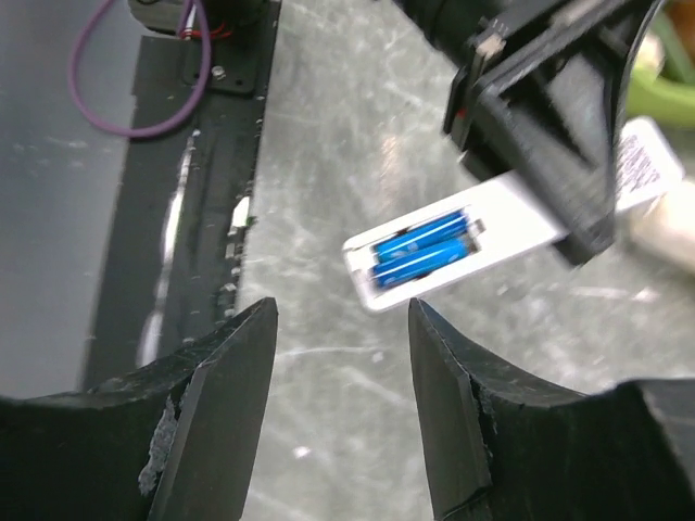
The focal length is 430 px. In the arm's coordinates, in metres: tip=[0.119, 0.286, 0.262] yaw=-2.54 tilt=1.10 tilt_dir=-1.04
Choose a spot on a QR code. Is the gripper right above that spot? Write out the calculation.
QR code: at (637, 173)
Where the gripper would land: (312, 336)
Offset right in the image ≈ 0.129 m
Offset up in the image ≈ 0.063 m
Image right, in the arm's axes = (cos(yaw), sin(yaw)) = (cos(-2.54), sin(-2.54)) = (-0.824, -0.566)
Image up, in the arm's axes = (-sin(yaw), cos(yaw)) = (0.566, -0.824)
Move = offset right * image right + offset up * image up = 0.129 * (-0.824, -0.566) + 0.063 * (0.566, -0.824) = (-0.071, -0.125) m
Goal = tip + move = (0.119, 0.286) + (-0.071, -0.125) = (0.048, 0.161) m
Length of the move = sqrt((-0.071)^2 + (-0.125)^2) = 0.144 m
Lined up (within 0.02 m)? 0.144 >= 0.02, so no
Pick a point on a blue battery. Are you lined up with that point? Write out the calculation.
Blue battery: at (452, 225)
Where the gripper would land: (312, 336)
Offset right in the image ≈ 0.051 m
Offset up in the image ≈ 0.041 m
Image right, in the arm's axes = (cos(yaw), sin(yaw)) = (cos(-2.54), sin(-2.54)) = (-0.824, -0.566)
Image up, in the arm's axes = (-sin(yaw), cos(yaw)) = (0.566, -0.824)
Move = offset right * image right + offset up * image up = 0.051 * (-0.824, -0.566) + 0.041 * (0.566, -0.824) = (-0.019, -0.063) m
Goal = tip + move = (0.119, 0.286) + (-0.019, -0.063) = (0.100, 0.223) m
Length of the move = sqrt((-0.019)^2 + (-0.063)^2) = 0.066 m
Lined up (within 0.02 m)? 0.066 >= 0.02, so no
